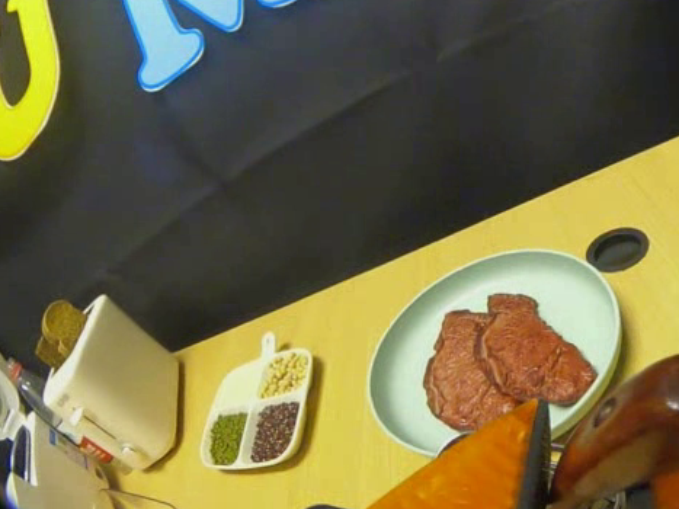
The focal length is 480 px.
Along the optical axis, the spot at pixel 336,38 is offset behind the spot at pixel 657,284 by 26.2 cm.
The spot at pixel 663,51 is at a depth of 41.4 cm.
Comparing the spot at pixel 592,281 with the spot at pixel 428,106, the object at greater depth is the spot at pixel 428,106.
Seen from the camera, the spot at pixel 410,325 lies at a depth of 39.0 cm.
The spot at pixel 598,227 sits 35.2 cm from the camera.
